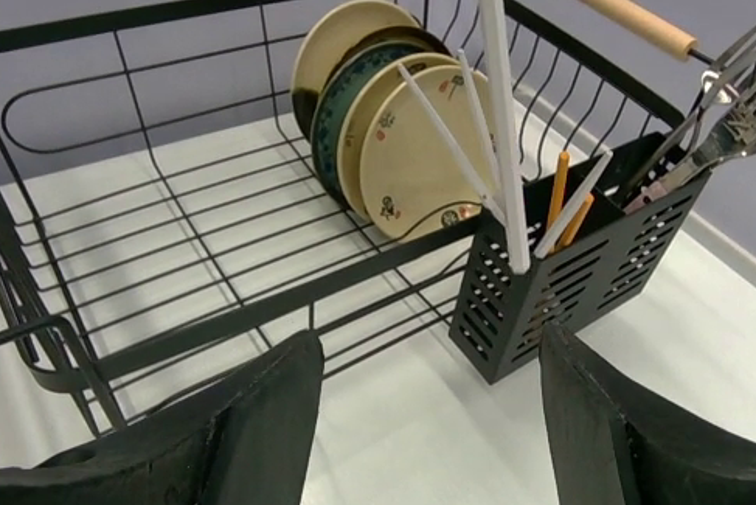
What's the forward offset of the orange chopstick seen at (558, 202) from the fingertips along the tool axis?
13.7 centimeters

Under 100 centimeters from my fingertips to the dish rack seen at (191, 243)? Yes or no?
Yes

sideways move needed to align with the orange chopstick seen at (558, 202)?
5.9 centimeters right

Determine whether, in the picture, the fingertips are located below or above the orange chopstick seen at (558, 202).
Below

